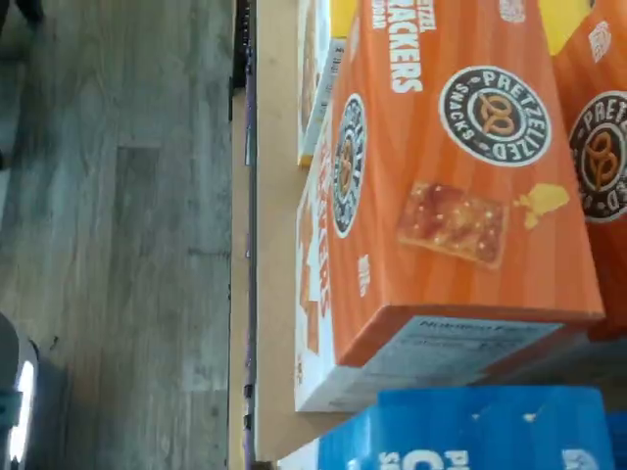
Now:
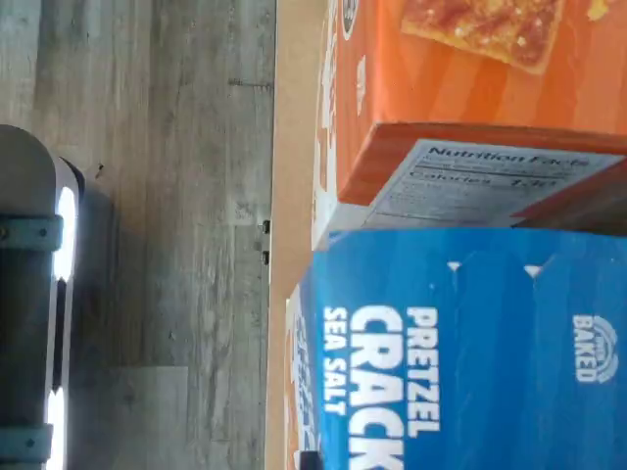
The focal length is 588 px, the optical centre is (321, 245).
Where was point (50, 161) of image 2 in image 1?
[15, 338]
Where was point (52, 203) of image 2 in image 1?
[13, 379]
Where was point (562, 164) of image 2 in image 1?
[518, 331]
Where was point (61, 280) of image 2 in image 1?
[14, 459]
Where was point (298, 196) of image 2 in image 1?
[281, 360]
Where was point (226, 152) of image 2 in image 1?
[184, 318]
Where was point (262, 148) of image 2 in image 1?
[219, 313]
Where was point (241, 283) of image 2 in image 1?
[197, 454]
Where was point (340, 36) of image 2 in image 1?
[332, 233]
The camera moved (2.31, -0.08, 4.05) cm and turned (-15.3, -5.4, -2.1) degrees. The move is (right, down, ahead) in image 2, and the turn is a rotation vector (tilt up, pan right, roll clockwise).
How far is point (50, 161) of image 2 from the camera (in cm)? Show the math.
Same point in image 1: (15, 338)
Lens distortion: small
Without the rotation = (15, 338) rotated by (15.3, 5.4, 2.1) degrees = (83, 169)
Shift in x = 83 - 50 = 33 px
Pixels from centre = 83 - 321 = -238 px
Depth = (focal length × move right - pixels from centre × move ahead) / shift = (588 × 2.31 - (-238) × 4.05) / 33 = (1358.28 - (-963.9)) / 33 = 2322.18 / 33 = 70.4 cm
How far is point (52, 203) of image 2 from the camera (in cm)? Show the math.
Same point in image 1: (13, 379)
Lens distortion: small
Without the rotation = (13, 379) rotated by (15.3, 5.4, 2.1) degrees = (85, 208)
Shift in x = 85 - 52 = 33 px
Pixels from centre = 85 - 321 = -236 px
Depth = (focal length × move right - pixels from centre × move ahead) / shift = (588 × 2.31 - (-236) × 4.05) / 33 = (1358.28 - (-955.8)) / 33 = 2314.08 / 33 = 70.1 cm
